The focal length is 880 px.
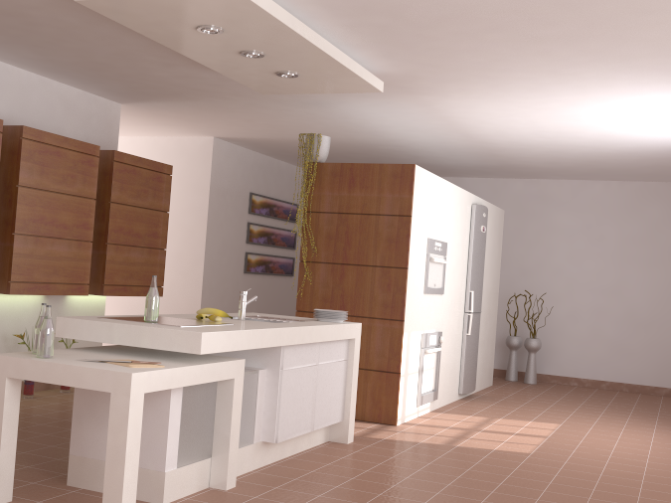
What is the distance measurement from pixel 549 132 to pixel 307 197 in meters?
2.34

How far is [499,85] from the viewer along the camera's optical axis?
618cm

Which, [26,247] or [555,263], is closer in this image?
[26,247]

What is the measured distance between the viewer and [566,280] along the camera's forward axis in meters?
10.9

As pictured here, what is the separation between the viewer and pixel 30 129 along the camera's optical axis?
20.3 ft

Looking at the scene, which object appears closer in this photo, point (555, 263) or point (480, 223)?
point (480, 223)

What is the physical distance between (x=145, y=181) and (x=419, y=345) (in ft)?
8.97

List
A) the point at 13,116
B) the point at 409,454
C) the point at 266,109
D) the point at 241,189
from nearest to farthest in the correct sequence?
the point at 409,454
the point at 13,116
the point at 266,109
the point at 241,189

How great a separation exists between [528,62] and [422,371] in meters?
2.81

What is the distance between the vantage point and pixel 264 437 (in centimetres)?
490

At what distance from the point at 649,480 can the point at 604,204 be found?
5.85m

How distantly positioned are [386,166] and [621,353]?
5188 mm

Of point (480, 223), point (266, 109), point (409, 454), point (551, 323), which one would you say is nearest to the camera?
point (409, 454)

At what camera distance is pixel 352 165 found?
22.8 feet

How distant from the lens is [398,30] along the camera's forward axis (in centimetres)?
497

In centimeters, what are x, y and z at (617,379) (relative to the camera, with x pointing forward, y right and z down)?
(1066, 334, 152)

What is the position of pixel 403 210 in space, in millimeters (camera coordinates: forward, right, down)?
(6789, 515, -316)

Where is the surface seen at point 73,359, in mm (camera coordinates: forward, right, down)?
(3824, -1155, 475)

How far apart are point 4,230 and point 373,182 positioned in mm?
2771

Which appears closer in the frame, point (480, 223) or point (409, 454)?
point (409, 454)

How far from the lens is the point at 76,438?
164 inches

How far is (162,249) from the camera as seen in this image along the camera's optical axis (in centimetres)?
794

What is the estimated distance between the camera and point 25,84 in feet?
21.8
